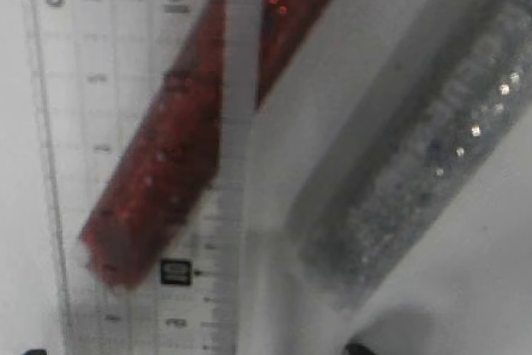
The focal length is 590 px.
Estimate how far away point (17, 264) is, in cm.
11.4
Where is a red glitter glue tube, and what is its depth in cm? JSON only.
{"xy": [167, 166], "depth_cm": 8.6}
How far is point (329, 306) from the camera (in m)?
0.113
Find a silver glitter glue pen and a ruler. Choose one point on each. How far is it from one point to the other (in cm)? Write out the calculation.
Silver glitter glue pen: at (488, 71), depth: about 7.8 cm
Ruler: at (149, 348), depth: about 10.3 cm
Offset in the image plane: about 6.2 cm
Depth offset = 10.3 - 7.8 = 2.5 cm
Distance = sqrt(offset in the image plane^2 + depth offset^2) = sqrt(6.2^2 + 2.5^2) = 6.7 cm
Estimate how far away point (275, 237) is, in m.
0.107
